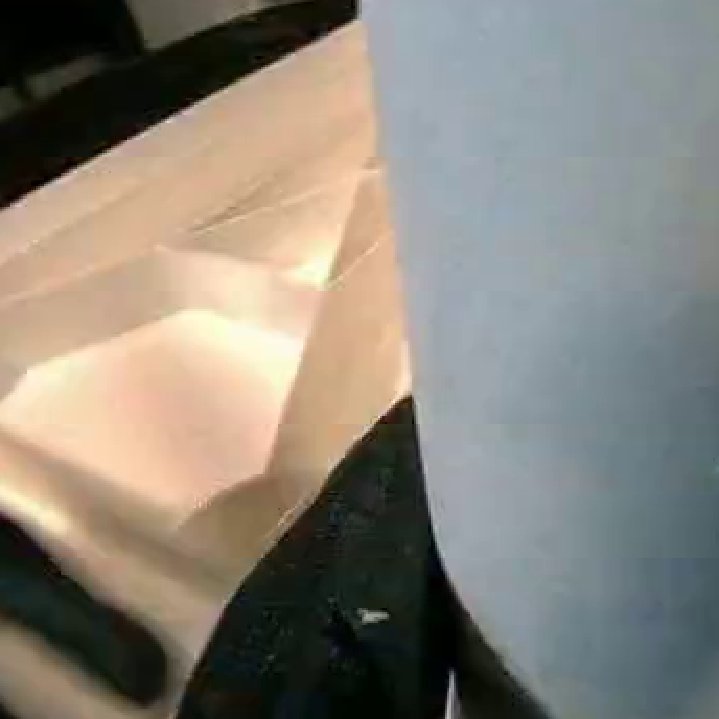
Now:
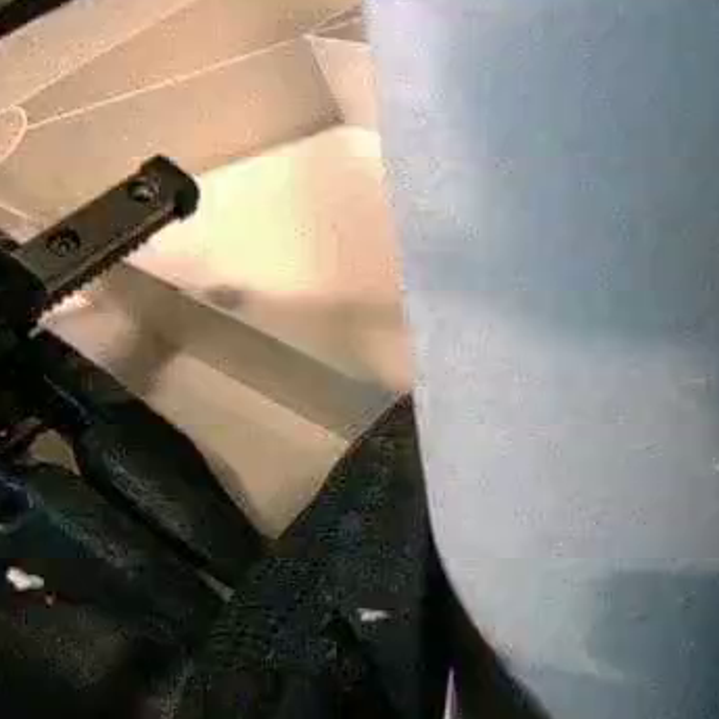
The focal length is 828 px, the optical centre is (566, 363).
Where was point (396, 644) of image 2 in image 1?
on the gripper
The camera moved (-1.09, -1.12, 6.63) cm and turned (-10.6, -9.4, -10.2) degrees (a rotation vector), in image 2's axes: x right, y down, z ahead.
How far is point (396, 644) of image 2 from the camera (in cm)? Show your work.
Match in image 1: it moves with the camera, so can't triangulate
Depth ≈ 6.6 cm
